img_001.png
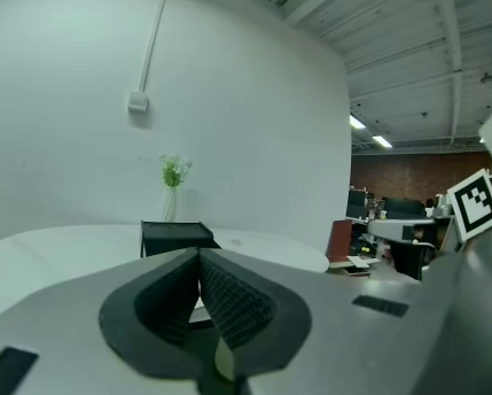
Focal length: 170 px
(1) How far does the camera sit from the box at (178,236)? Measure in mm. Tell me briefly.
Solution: Around 536mm.
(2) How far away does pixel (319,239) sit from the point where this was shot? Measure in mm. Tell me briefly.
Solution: Roughly 1521mm.
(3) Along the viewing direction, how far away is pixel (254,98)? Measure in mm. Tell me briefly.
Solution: Depth: 977mm.
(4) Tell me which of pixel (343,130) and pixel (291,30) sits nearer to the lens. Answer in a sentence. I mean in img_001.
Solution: Pretty sure it's pixel (291,30).
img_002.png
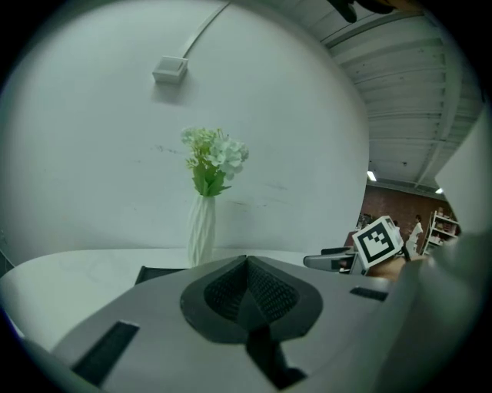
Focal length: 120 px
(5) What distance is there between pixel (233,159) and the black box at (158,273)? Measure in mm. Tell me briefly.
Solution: Approximately 251mm.
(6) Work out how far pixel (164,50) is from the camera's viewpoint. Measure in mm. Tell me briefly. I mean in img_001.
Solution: Depth: 634mm.
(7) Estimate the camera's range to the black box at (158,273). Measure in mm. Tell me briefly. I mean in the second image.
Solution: Looks like 161mm.
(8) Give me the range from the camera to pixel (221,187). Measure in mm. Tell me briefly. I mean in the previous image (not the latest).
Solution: Close to 942mm.
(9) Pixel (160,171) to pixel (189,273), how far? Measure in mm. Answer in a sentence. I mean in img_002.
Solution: The distance is about 331mm.
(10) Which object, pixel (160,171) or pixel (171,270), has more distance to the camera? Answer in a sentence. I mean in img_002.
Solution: Pixel (160,171) is farther.
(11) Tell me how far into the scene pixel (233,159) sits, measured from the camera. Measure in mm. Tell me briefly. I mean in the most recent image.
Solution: Estimated at 186mm.
